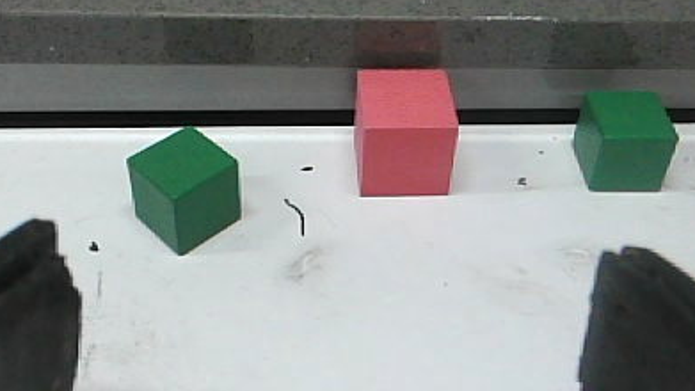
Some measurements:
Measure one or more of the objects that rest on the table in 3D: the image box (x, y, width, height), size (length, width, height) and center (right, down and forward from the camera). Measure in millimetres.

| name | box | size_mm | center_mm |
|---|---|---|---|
| green cube | [126, 128, 114, 128] | [51, 50, 50] | [-100, 0, 536] |
| red block | [355, 69, 104, 127] | [61, 55, 61] | [36, -38, 573] |

